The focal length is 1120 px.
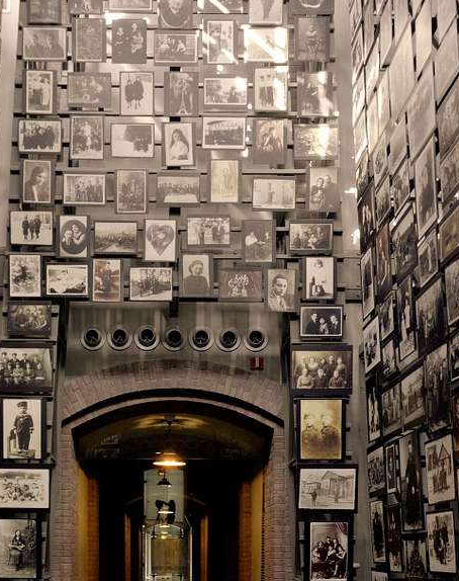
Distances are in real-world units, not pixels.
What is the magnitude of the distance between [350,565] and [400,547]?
2.86 m

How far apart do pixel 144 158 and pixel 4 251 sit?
199 centimetres

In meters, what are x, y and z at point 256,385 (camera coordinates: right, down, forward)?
(0.32, 1.14, 13.69)

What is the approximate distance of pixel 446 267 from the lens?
27.5ft

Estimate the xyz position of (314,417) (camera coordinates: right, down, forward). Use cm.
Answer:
(99, 147, 1315)

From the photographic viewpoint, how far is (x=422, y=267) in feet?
30.1

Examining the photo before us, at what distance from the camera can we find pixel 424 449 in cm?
941

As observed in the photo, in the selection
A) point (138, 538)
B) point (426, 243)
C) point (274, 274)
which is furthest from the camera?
point (138, 538)

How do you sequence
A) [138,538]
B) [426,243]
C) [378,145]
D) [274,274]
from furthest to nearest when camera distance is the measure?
[138,538] > [274,274] > [378,145] > [426,243]

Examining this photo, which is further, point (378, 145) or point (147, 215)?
point (147, 215)

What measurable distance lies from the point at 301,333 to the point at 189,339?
4.57 ft

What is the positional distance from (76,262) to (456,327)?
5.99m

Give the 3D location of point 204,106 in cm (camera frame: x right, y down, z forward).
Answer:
(-30, -221, 1338)

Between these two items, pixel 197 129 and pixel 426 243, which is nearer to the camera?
pixel 426 243

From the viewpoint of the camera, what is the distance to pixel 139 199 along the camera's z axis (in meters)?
13.2

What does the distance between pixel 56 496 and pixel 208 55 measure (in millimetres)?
5580

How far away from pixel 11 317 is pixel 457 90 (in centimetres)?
660

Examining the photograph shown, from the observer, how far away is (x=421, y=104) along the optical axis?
9.18 meters

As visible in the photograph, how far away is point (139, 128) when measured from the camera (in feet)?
43.6

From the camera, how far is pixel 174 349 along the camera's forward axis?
13.5 meters

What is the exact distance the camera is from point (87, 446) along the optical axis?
1476 cm

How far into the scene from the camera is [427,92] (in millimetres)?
8969

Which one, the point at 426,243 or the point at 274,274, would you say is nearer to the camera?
the point at 426,243
